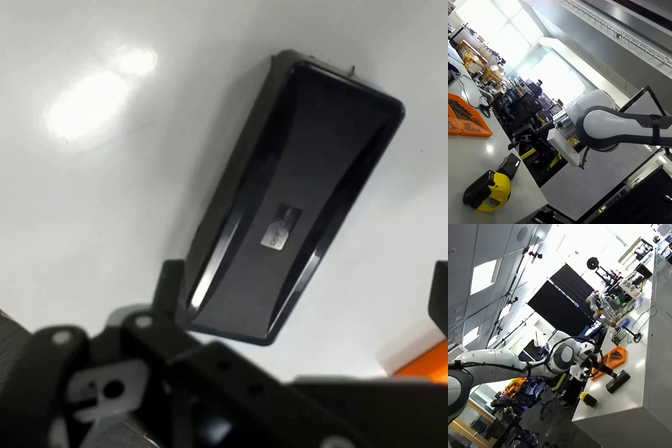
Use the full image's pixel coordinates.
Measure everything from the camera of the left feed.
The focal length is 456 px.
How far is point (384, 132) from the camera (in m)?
0.182
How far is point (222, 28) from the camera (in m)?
0.175
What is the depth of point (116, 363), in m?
0.111
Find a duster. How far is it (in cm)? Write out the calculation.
Location: (295, 193)
Edge pixels: (219, 180), (337, 231)
Size in pixels = √((337 − 219)² + (231 − 180)²) = 129 px
Physical size ≈ 5.6 cm
Distance from the camera = focal length × physical size / size in pixels = 456 × 5.6 / 129 = 19.8 cm
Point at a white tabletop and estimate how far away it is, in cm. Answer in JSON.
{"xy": [12, 206], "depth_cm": 19.9}
